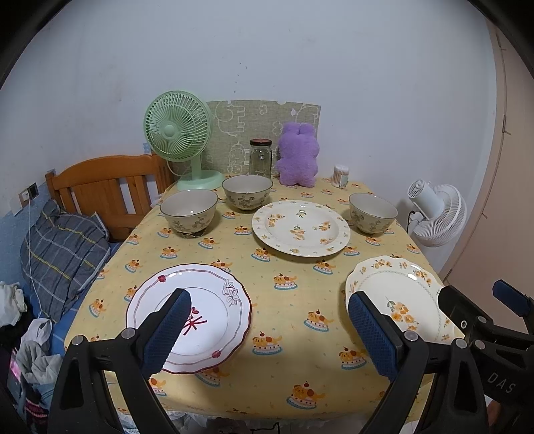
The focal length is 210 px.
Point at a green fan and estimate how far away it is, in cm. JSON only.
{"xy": [177, 118], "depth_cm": 43.2}
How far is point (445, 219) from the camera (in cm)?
56.3
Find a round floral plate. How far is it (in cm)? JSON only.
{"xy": [216, 327], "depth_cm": 25.1}
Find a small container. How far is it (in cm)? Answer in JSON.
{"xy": [260, 147], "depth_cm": 61.7}
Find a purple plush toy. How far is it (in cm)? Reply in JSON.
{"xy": [297, 142], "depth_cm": 61.4}
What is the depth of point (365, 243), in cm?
42.6
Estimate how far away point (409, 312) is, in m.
0.264
